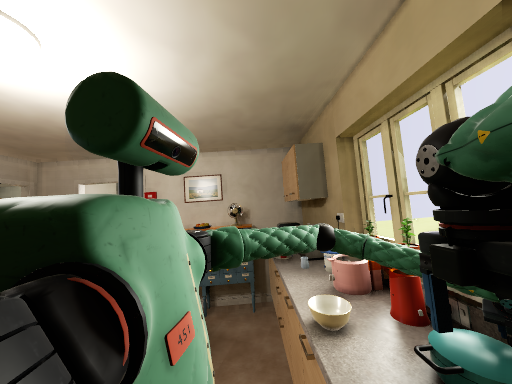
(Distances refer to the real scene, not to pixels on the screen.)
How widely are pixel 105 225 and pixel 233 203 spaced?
265.5cm

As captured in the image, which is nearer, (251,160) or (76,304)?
(76,304)

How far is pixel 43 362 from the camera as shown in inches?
4.96

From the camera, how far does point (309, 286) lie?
124.2 cm

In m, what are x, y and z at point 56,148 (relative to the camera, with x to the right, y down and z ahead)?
(-2.597, -0.566, 2.525)

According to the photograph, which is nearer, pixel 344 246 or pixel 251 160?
pixel 344 246

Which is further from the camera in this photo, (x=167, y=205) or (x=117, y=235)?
(x=167, y=205)

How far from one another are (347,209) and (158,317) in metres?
1.740

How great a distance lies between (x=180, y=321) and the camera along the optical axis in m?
0.292

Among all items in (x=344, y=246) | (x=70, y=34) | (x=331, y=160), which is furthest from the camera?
(x=331, y=160)

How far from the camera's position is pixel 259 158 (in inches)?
124.59

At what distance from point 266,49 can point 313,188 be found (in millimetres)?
1307

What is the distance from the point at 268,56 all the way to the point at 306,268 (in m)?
1.568

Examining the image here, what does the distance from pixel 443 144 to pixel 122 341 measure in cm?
38.0

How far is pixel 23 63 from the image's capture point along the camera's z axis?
3.790 feet

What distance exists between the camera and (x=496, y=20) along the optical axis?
67.1cm

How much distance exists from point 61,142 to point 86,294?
315.2 centimetres

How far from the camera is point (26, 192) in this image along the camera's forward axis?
290.0cm

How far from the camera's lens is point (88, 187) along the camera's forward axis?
157.32 inches

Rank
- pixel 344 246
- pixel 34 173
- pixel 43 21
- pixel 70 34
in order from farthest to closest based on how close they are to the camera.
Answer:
pixel 34 173, pixel 70 34, pixel 43 21, pixel 344 246

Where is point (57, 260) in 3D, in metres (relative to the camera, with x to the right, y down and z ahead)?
(-0.205, 0.071, 0.200)

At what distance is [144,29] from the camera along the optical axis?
99.9 centimetres

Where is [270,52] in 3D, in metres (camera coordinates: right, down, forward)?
(0.090, -0.868, 1.207)
